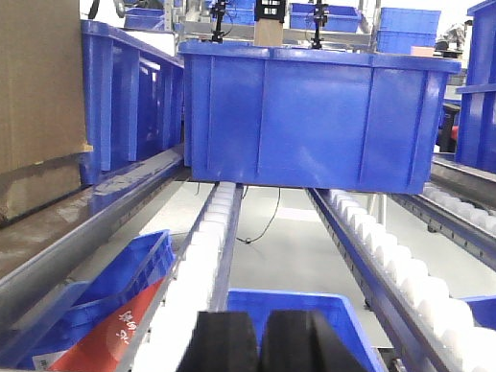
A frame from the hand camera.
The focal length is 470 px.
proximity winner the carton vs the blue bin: the carton
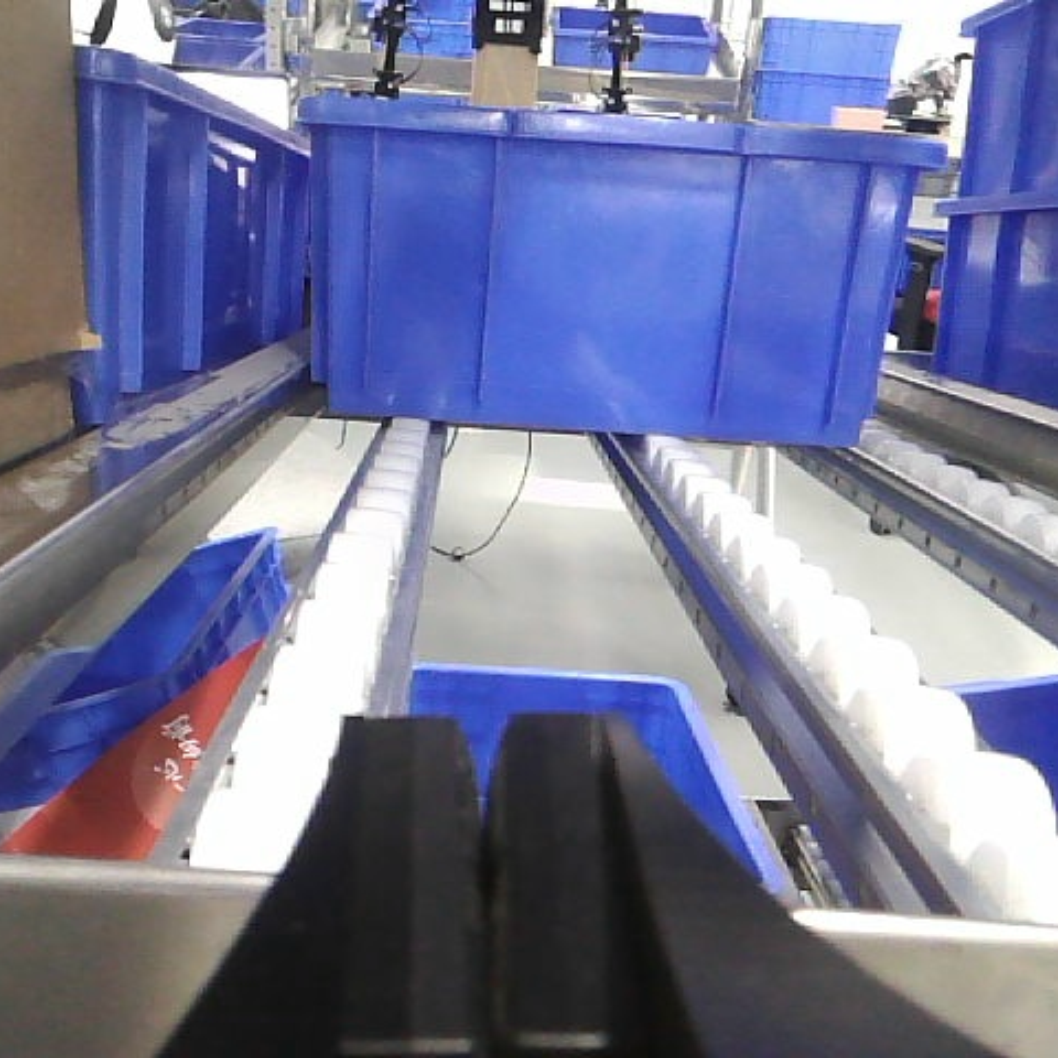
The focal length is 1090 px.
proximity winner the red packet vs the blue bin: the blue bin
